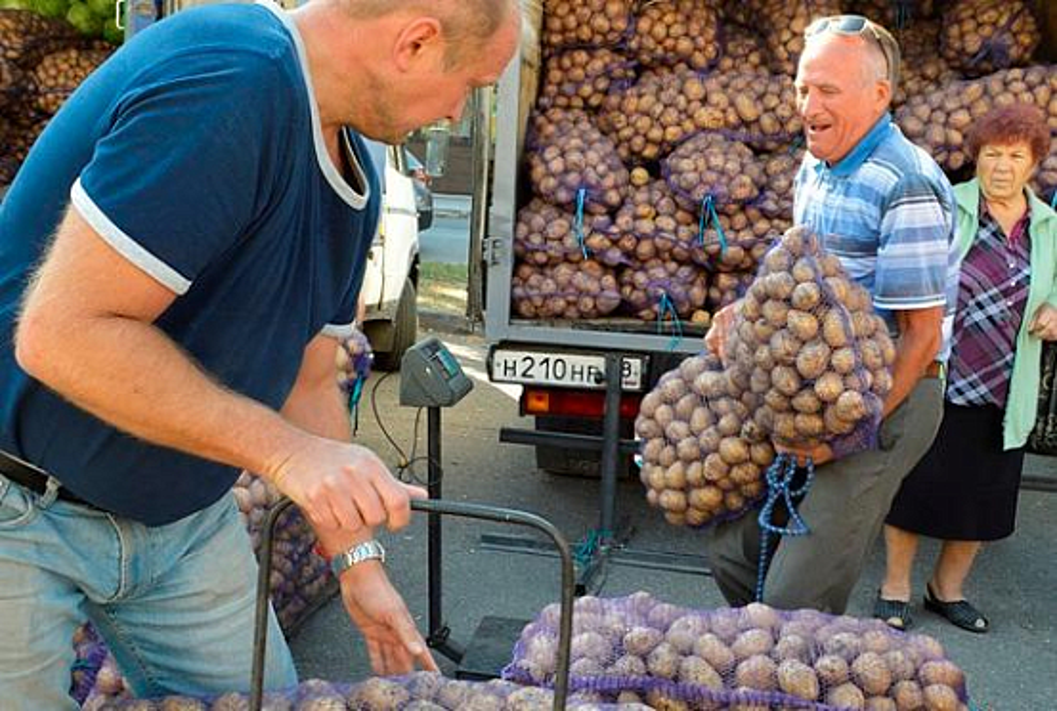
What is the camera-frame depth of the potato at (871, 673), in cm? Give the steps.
Opposite edges: (871, 651), (871, 695)
Real size parallel to the image plane: about 7.8 cm
Size in the image = 695 - 651 = 44 px
Focal length: about 1170 px
Distance = focal length * real size / size in the image = 1170 * 7.8 / 44 = 207.4 cm
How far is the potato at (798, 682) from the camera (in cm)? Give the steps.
Opposite edges: (777, 680), (818, 680)
Real size parallel to the image plane: about 7.4 cm
Size in the image = 818 - 777 = 41 px
Distance = focal length * real size / size in the image = 1170 * 7.4 / 41 = 211.2 cm
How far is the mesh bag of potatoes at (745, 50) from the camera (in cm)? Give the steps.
Opposite edges: (717, 65), (767, 65)
Real size parallel to the image plane: about 23.8 cm
Size in the image = 767 - 717 = 50 px
Distance = focal length * real size / size in the image = 1170 * 23.8 / 50 = 556.9 cm
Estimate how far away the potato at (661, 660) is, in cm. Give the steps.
Opposite edges: (663, 642), (663, 678)
Real size parallel to the image plane: about 6.6 cm
Size in the image = 678 - 642 = 36 px
Distance = focal length * real size / size in the image = 1170 * 6.6 / 36 = 214.5 cm
